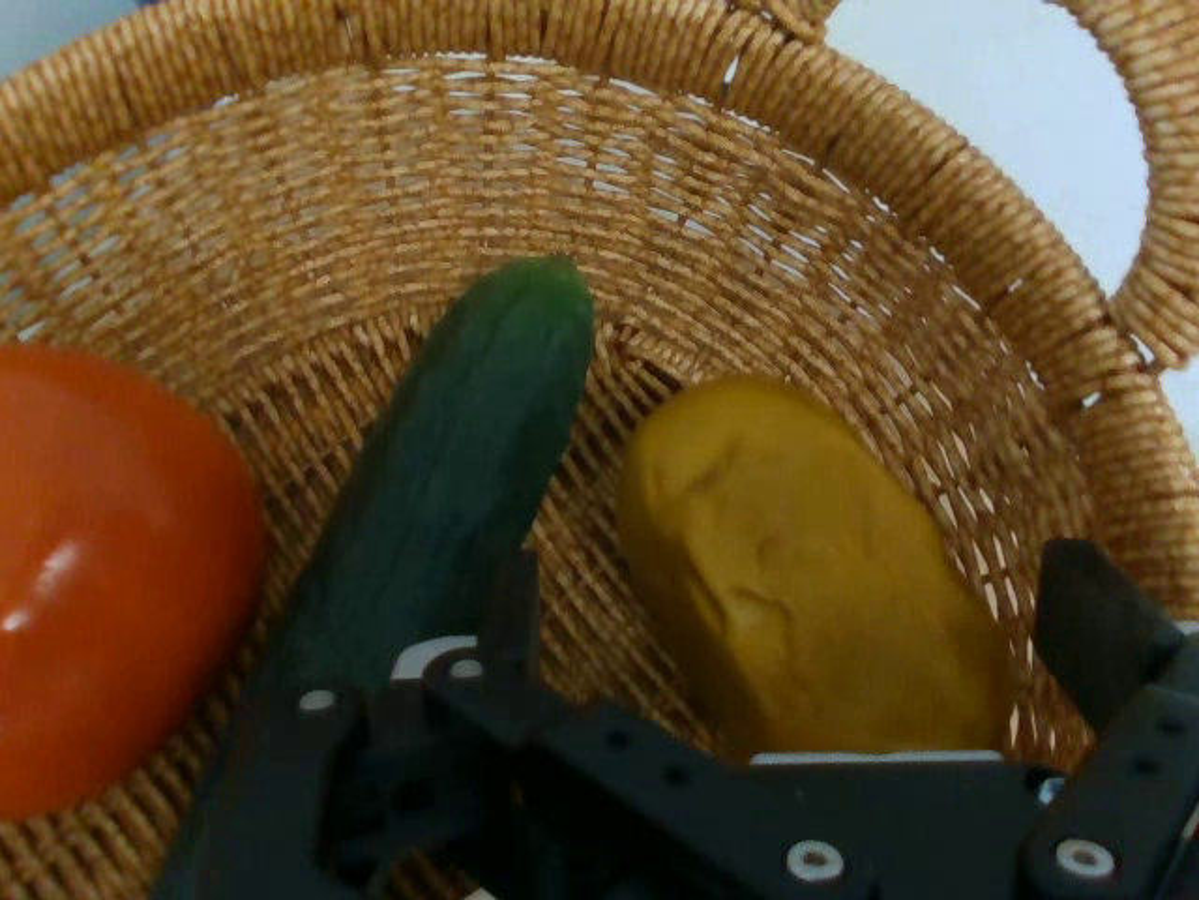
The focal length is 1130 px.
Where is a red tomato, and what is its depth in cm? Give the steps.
Pixel: (103, 565)
Opposite edges: (133, 372), (133, 767)
Span in pixels = 767 - 372 = 395 px
True span ≈ 7.4 cm
Distance from the camera = focal length * true span / span in pixels = 1130 * 7.4 / 395 = 21.2 cm
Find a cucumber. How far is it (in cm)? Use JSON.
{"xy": [452, 471], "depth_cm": 22.5}
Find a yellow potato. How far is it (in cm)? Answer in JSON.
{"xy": [806, 565], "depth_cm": 19.8}
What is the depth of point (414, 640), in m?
0.21
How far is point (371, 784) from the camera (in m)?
0.13
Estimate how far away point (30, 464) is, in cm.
19.1
